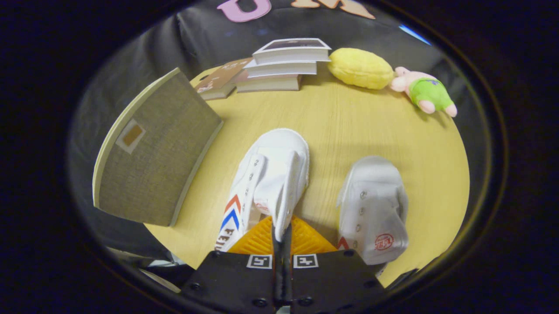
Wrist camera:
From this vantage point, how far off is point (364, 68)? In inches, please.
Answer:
Roughly 7.8 inches.
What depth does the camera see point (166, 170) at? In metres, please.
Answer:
Roughly 0.180 metres.
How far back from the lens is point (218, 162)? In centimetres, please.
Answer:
Roughly 24.2 centimetres.
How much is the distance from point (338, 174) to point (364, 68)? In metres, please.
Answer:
Roughly 0.261 metres.
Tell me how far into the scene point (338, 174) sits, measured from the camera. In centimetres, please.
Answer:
Roughly 19.3 centimetres.
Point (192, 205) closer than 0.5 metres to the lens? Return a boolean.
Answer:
True
